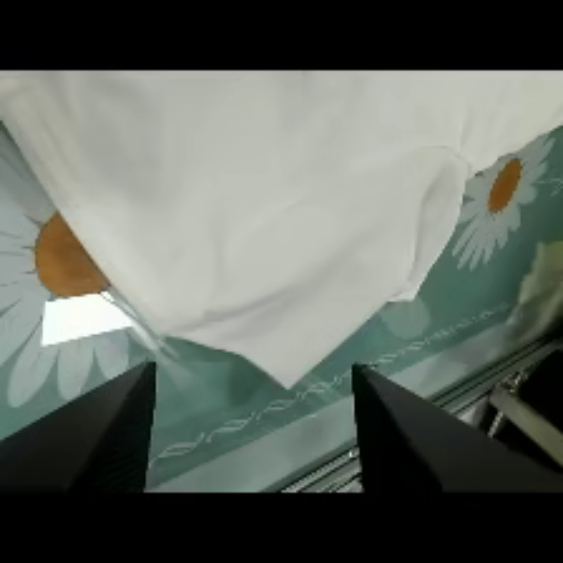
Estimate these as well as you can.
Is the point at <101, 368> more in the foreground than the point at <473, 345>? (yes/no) Yes
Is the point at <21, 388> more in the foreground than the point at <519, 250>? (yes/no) Yes
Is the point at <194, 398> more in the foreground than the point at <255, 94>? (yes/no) No
